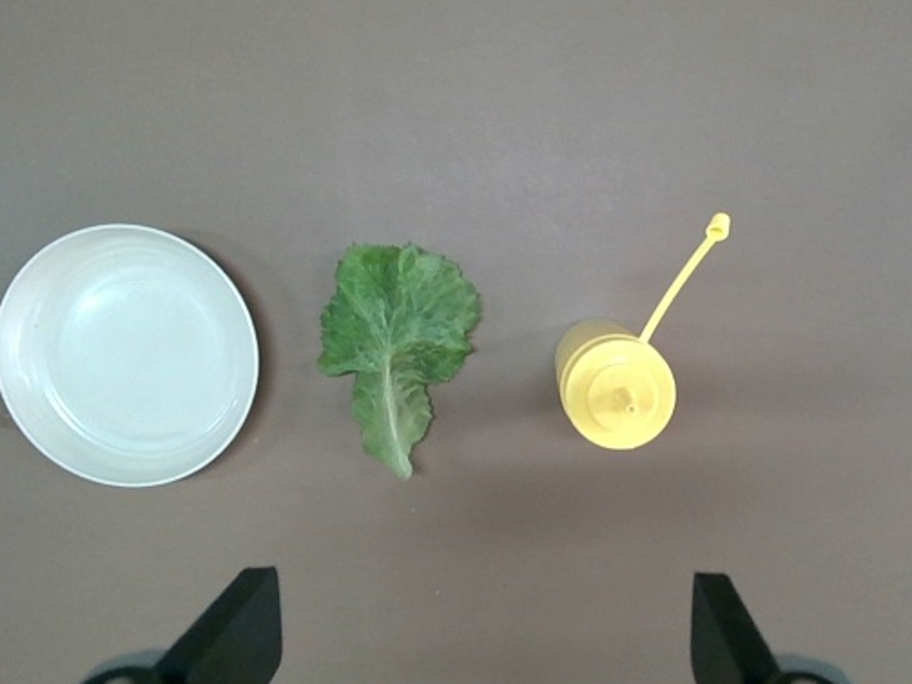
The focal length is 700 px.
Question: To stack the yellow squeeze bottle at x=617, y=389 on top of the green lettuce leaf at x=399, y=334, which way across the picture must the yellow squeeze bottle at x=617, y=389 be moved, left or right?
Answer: left

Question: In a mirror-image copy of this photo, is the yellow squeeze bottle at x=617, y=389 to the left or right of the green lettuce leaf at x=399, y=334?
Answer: left

